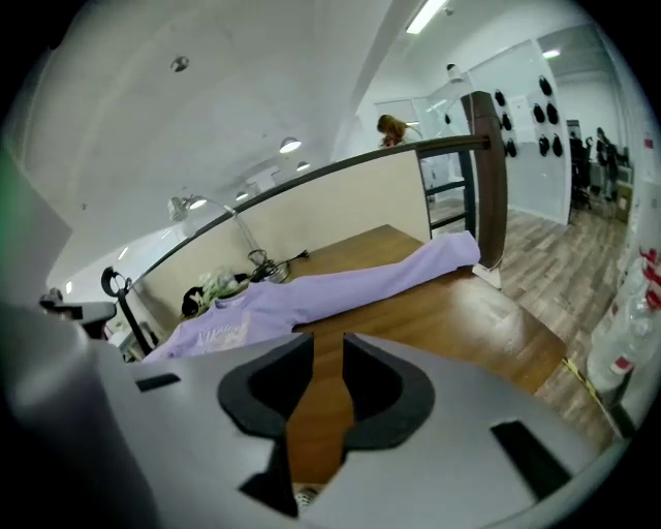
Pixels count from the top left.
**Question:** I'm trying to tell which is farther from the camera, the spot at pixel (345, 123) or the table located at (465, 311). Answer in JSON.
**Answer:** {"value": "spot at pixel (345, 123)"}

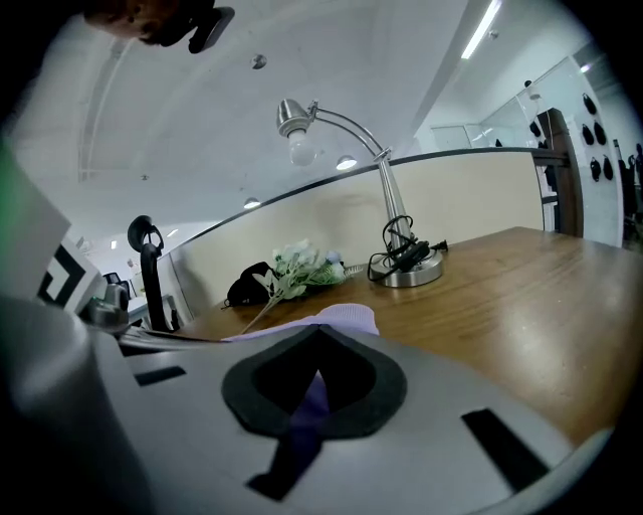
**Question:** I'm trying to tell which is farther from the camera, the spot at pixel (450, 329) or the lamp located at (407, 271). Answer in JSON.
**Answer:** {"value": "lamp located at (407, 271)"}

